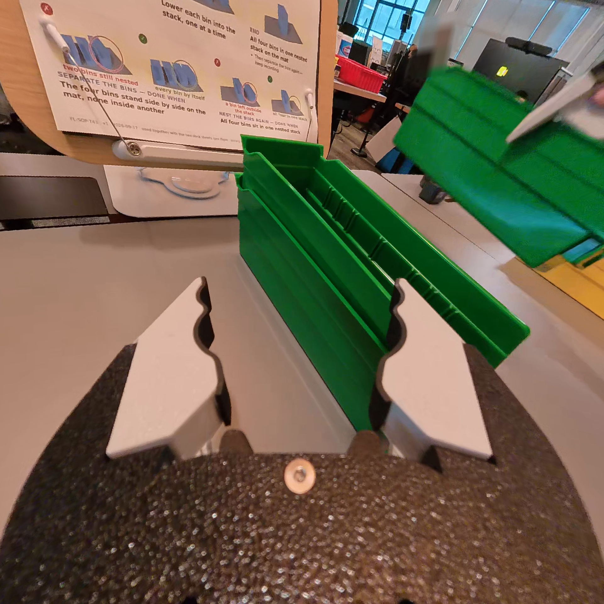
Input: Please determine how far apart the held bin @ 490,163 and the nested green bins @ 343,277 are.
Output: 25.4 cm
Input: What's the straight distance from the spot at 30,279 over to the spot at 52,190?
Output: 16.3 cm
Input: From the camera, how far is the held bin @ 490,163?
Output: 29.0 cm
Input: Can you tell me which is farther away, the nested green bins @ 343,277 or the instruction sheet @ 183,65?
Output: the instruction sheet
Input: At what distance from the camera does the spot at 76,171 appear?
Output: 36.1 cm
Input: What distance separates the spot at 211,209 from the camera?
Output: 39.0 cm
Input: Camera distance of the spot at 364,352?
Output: 18.3 cm
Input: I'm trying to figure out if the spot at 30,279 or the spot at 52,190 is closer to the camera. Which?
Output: the spot at 30,279
